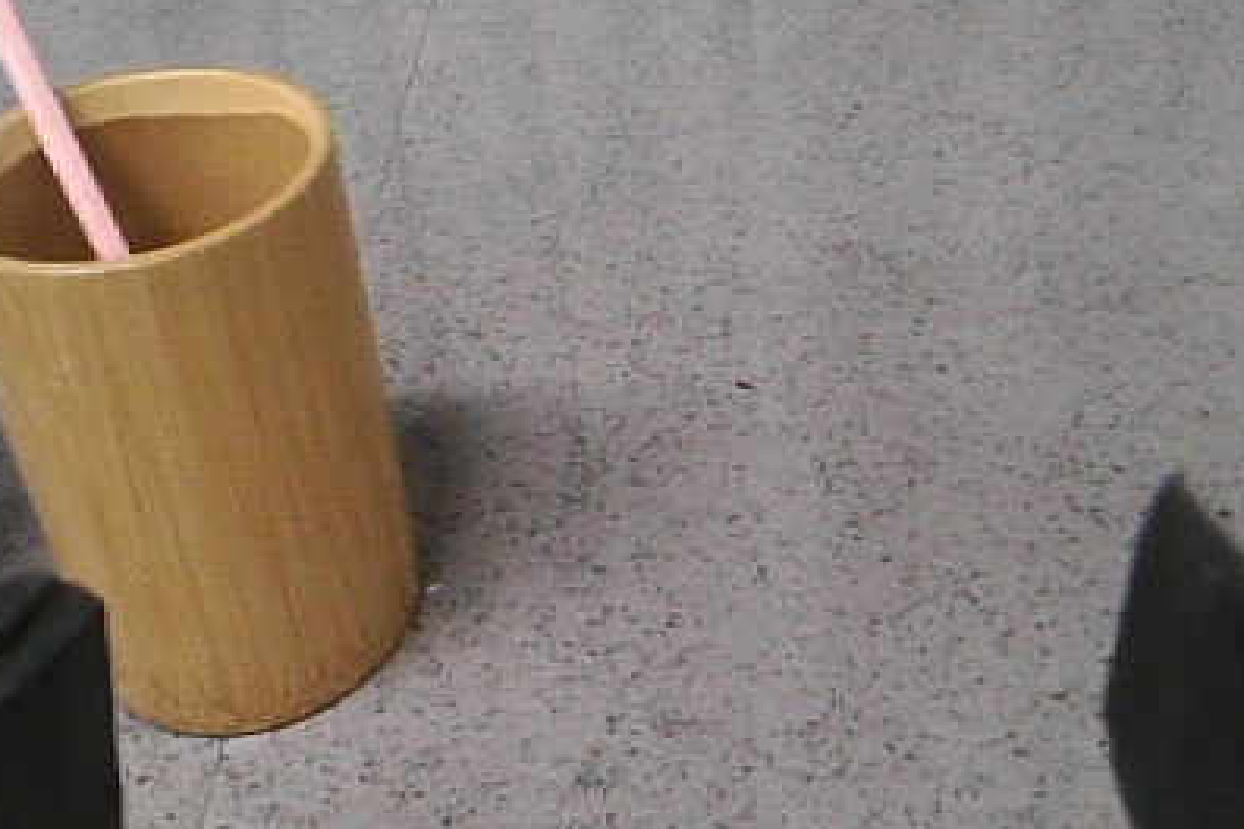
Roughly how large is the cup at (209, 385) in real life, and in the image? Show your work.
Physical span ~ 15.0 cm
Endpoints: (91, 83), (333, 699)
Span in pixels = sqrt((333 - 91)**2 + (699 - 83)**2) = 662 px
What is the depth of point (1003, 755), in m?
0.330
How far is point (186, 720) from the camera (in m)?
0.351
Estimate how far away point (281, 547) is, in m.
0.328
